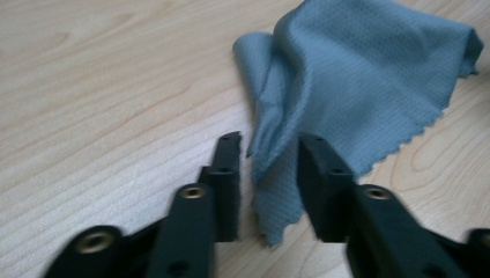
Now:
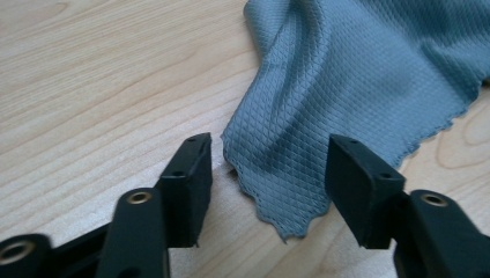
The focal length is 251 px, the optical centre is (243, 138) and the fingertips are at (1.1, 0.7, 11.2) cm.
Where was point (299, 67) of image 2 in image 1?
[290, 103]
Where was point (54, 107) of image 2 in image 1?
[64, 138]
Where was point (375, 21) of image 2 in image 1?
[349, 56]
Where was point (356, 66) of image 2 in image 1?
[333, 97]
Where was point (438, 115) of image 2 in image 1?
[390, 141]
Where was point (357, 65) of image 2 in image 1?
[334, 96]
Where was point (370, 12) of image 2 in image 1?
[344, 48]
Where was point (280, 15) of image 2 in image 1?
[265, 55]
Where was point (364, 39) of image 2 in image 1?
[340, 73]
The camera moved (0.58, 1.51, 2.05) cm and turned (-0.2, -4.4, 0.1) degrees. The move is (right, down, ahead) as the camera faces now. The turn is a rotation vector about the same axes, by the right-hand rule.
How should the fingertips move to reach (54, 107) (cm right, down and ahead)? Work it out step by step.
Match in image 1: (64, 138)
Lens distortion: small
Without the rotation = (64, 138) rotated by (0.2, 4.4, -0.1) degrees = (92, 137)
Parallax in x = 92 − 54 = 38 px
Pixels from centre = 92 − 243 = -151 px
Depth = (focal length × move right − pixels from centre × move ahead) / parallax = (251 × 0.58 − (-151) × 2.05) / 38 = (145.58 − (-309.55)) / 38 = 455.13 / 38 = 12.0 cm
Right of the camera = (x − centre x) × depth / focal length = (54 − 243) × 12.0 / 251 = -9.0 cm
Down from the camera = (y − centre y) × depth / focal length = (107 − 138) × 12.0 / 251 = -1.5 cm
Offset = (right, down, depth) − fingertips = (-9.0, -1.5, 12.0) − (1.1, 0.7, 11.2) = (-10.1, -2.2, 0.8) cm
Between the fingers? no
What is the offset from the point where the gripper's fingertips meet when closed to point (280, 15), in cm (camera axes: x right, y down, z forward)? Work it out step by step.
Match in image 1: (265, 55)
Lens distortion: small
Without the rotation = (265, 55) rotated by (0.2, 4.4, -0.1) degrees = (284, 53)
Parallax in y = 53 − 15 = 38 px
Pixels from centre = 53 − 138 = -85 px
Depth = (focal length × move down − pixels from centre × move ahead) / parallax = (251 × 1.51 − (-85) × 2.05) / 38 = (379.01 − (-174.25)) / 38 = 553.26 / 38 = 14.6 cm
Right of the camera = (x − centre x) × depth / focal length = (280 − 243) × 14.6 / 251 = 2.2 cm
Down from the camera = (y − centre y) × depth / focal length = (15 − 138) × 14.6 / 251 = -7.2 cm
Offset = (right, down, depth) − fingertips = (2.2, -7.2, 14.6) − (1.1, 0.7, 11.2) = (1.1, -7.9, 3.4) cm
Between the fingers? no
